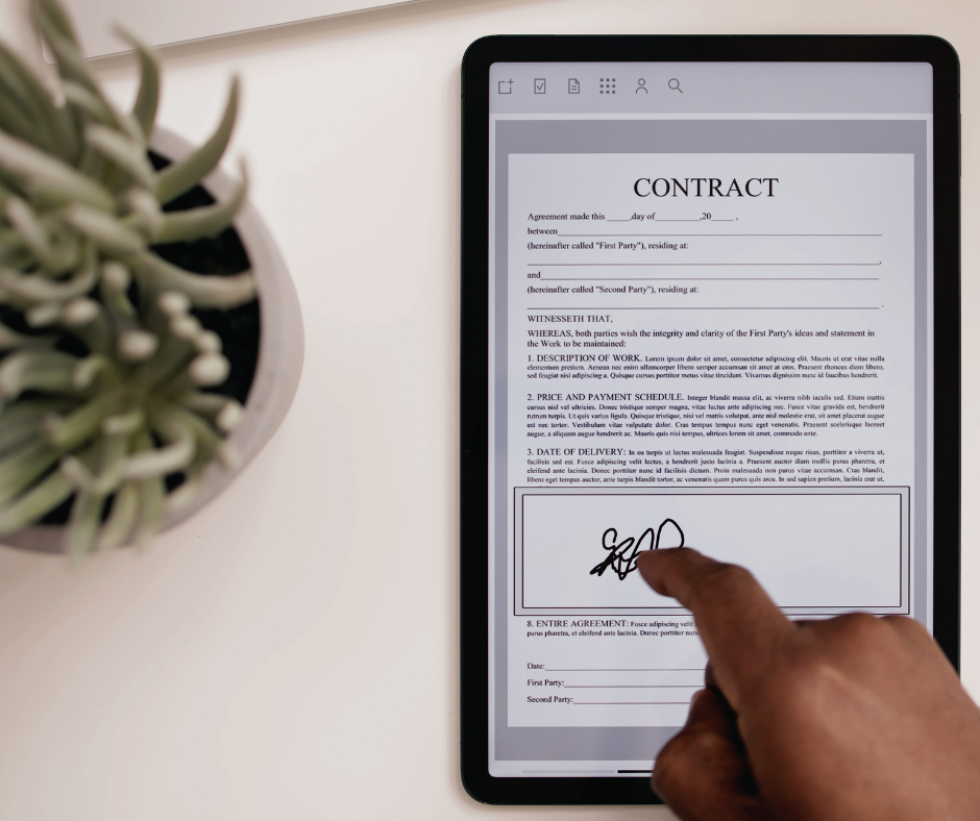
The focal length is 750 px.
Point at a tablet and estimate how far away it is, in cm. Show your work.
Pixel: (695, 370)
Endpoints: (576, 802), (789, 36)
Size in the image = √((789 - 576)² + (802 - 36)²) = 795 px
Physical size ≈ 26.2 cm
Distance from the camera = focal length · physical size / size in the image = 750 · 26.2 / 795 = 24.7 cm
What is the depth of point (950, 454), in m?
0.246
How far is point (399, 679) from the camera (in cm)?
24.7
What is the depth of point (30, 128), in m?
0.157
